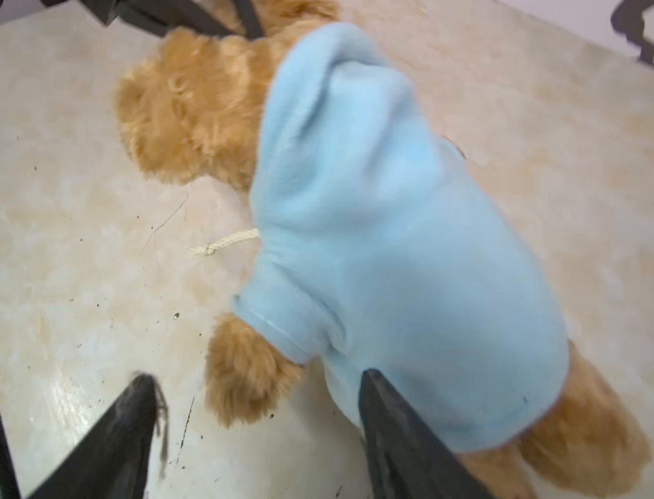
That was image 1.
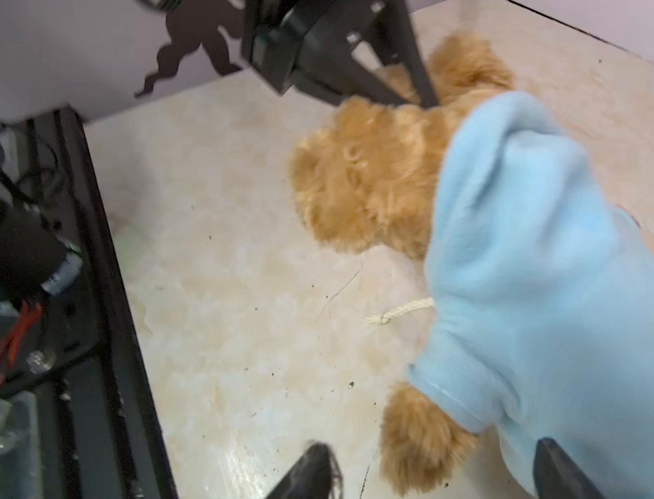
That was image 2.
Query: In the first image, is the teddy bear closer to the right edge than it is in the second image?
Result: No.
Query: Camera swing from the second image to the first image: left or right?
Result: Right.
